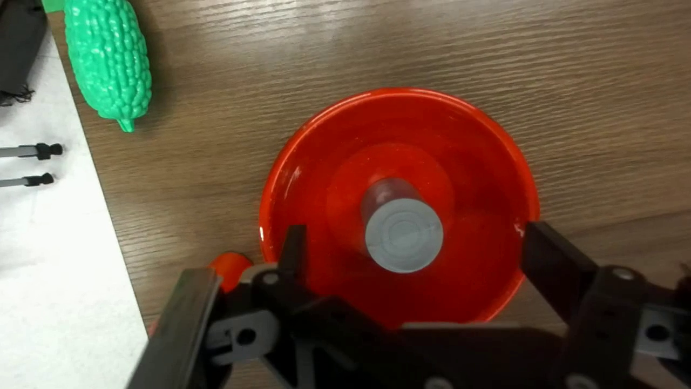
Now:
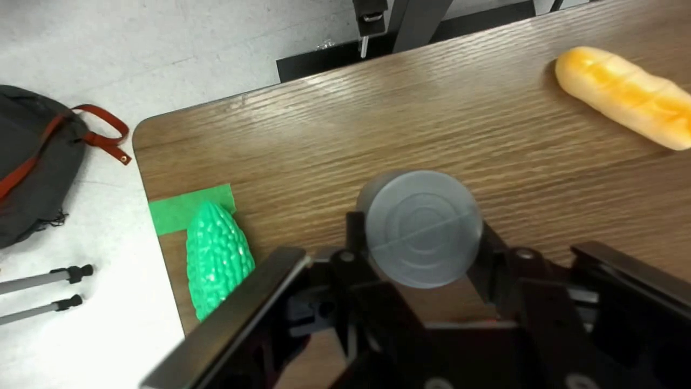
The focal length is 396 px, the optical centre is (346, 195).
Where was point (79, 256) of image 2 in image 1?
[48, 135]
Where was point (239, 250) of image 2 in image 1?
[119, 16]
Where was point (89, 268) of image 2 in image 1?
[58, 147]
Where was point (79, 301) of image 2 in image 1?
[50, 180]
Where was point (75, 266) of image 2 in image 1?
[43, 143]
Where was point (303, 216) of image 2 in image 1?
out of view
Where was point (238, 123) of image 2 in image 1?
out of view
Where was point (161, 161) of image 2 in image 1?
out of view
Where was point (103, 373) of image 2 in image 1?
[78, 252]
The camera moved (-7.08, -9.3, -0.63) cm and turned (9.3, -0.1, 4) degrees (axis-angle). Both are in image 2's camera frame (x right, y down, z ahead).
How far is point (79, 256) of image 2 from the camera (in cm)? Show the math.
In image 1: (48, 135)
Lens distortion: small
With the camera's turn undone = (48, 135) rotated by (-9.3, 0.1, -4) degrees = (50, 220)
Disparity in y = 220 − 256 = -36 px
Pixels from centre = 220 − 195 = 25 px
Depth = (focal length × move down − pixels from centre × move ahead) / disparity = (396 × (-9.3) − 25 × (-0.63)) / (-36) = (-3682.8 − (-15.75)) / (-36) = -3667.05 / (-36) = 101.9 cm
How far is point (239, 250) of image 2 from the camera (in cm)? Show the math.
In image 1: (119, 16)
Lens distortion: small
With the camera's turn undone = (119, 16) rotated by (-9.3, 0.1, -4) degrees = (123, 104)
Disparity in y = 104 − 250 = -146 px
Pixels from centre = 104 − 195 = -91 px
Depth = (focal length × move down − pixels from centre × move ahead) / disparity = (396 × (-9.3) − (-91) × (-0.63)) / (-146) = (-3682.8 − 57.33) / (-146) = -3740.13 / (-146) = 25.6 cm
